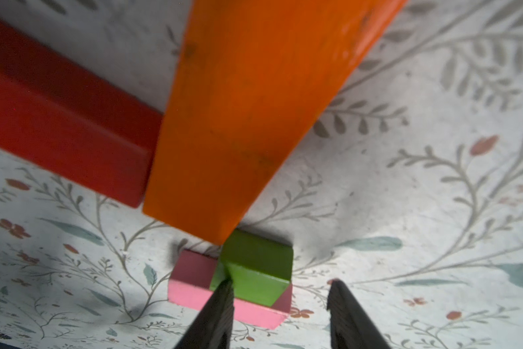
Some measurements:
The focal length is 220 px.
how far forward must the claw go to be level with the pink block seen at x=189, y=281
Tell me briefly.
Close to 0.8 centimetres.
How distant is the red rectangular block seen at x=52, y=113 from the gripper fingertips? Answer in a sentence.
It's 9.3 centimetres.
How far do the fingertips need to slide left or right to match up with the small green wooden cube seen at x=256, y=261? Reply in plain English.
1.3 centimetres left to line up with the small green wooden cube seen at x=256, y=261.
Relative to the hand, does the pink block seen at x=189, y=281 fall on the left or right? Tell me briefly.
Left, judging by the image.
